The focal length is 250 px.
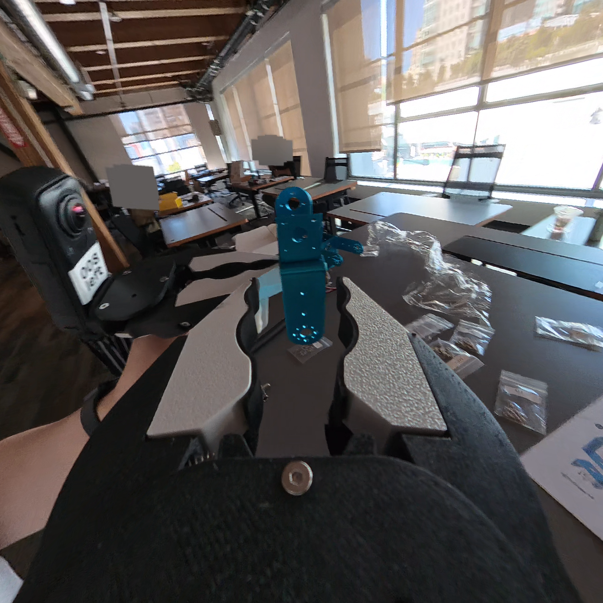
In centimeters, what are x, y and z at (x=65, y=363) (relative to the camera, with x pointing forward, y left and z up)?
(233.9, 218.5, -57.1)

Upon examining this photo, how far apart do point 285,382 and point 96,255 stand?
0.257 meters

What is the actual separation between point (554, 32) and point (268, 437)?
3.937 metres

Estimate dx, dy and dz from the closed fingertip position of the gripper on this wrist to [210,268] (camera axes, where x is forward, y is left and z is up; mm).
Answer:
(49, 71, 13)

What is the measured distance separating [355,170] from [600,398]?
5.477 meters

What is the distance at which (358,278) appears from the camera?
0.544 meters

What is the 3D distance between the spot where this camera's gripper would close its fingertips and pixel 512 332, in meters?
0.362

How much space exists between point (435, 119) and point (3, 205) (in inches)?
176.38

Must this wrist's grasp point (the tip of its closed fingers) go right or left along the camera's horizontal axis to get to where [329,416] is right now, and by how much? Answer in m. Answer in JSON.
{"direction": "right", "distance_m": 0.035}

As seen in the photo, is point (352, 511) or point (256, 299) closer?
point (352, 511)

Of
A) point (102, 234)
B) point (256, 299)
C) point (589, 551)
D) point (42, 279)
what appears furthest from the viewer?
point (102, 234)

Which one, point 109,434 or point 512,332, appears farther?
point 512,332

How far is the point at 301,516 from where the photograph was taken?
0.045 m

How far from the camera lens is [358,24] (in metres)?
3.506

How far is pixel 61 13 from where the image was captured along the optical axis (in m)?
3.239

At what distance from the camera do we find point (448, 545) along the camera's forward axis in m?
0.042

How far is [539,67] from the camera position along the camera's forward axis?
2.411 meters

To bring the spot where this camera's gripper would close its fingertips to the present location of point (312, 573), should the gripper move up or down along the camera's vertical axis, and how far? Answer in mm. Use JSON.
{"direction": "down", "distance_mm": 55}

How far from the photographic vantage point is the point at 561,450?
233 millimetres

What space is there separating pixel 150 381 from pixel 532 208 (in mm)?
3632

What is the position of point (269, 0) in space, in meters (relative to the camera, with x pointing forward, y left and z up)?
(3.604, 0.459, 4.284)

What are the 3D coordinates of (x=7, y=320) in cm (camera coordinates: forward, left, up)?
(335.0, 389.5, -25.6)

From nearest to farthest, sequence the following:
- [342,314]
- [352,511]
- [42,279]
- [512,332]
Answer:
1. [352,511]
2. [342,314]
3. [42,279]
4. [512,332]

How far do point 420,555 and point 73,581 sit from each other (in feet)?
0.177

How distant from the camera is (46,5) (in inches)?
124.37

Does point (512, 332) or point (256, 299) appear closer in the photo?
point (256, 299)

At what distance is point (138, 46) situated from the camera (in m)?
4.845
